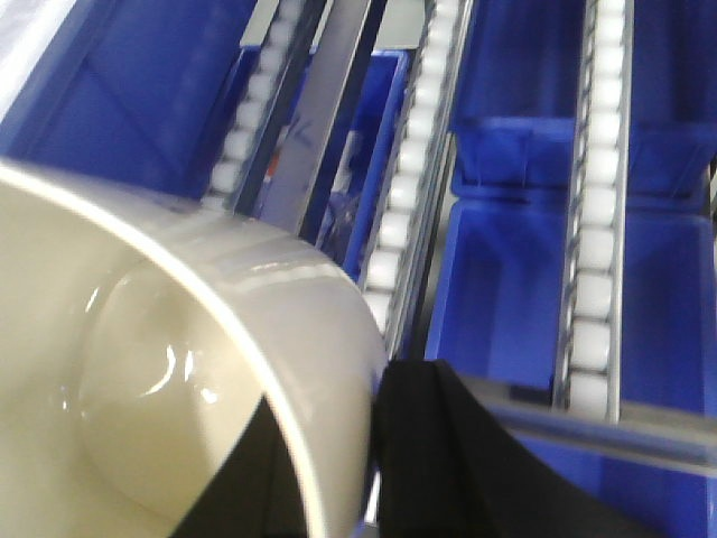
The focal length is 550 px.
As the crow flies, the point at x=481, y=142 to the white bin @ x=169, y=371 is 678 millimeters.
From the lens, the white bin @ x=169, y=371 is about 169 millimeters away.
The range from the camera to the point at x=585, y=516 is 66 millimeters.
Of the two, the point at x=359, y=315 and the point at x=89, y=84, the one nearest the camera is the point at x=359, y=315.
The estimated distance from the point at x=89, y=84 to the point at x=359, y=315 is 331 millimeters.
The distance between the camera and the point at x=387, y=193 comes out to 460 millimeters.
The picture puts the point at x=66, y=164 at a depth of 357 millimeters.
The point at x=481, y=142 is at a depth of 777 millimeters.
